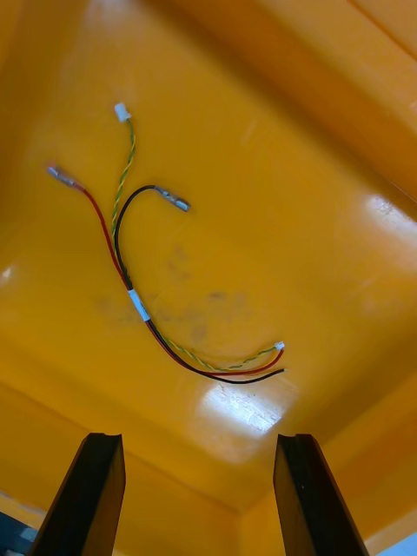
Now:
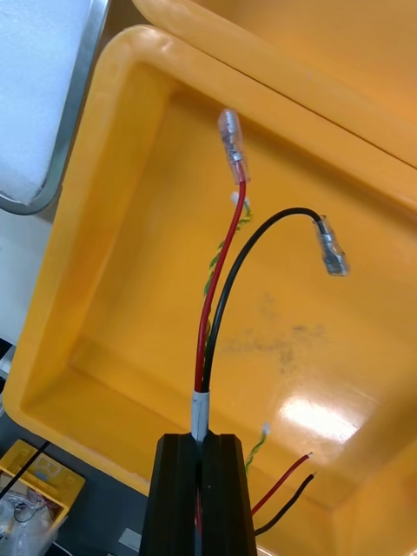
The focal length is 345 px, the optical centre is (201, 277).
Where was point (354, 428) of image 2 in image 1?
[272, 421]
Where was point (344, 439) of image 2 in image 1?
[259, 433]
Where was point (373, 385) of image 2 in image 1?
[299, 371]
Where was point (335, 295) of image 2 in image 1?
[264, 255]
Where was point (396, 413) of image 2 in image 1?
[320, 405]
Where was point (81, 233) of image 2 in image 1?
out of view
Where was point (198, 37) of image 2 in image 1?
out of view
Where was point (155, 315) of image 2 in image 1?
[28, 266]
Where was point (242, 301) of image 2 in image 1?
[146, 253]
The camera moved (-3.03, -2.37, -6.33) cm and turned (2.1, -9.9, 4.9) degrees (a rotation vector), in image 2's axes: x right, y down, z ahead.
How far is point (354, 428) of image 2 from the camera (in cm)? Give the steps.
Same point in image 1: (272, 421)
Lens distortion: small
Without the rotation = (272, 421) rotated by (-2.1, 9.9, -4.9) degrees = (353, 435)
Shift in y = 435 - 428 = 7 px, too small to triangulate
Depth ≈ 29.3 cm
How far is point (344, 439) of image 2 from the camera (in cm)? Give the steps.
Same point in image 1: (259, 433)
Lens distortion: small
Without the rotation = (259, 433) rotated by (-2.1, 9.9, -4.9) degrees = (339, 448)
Shift in y = 448 - 439 = 9 px, too small to triangulate
Depth ≈ 30.0 cm
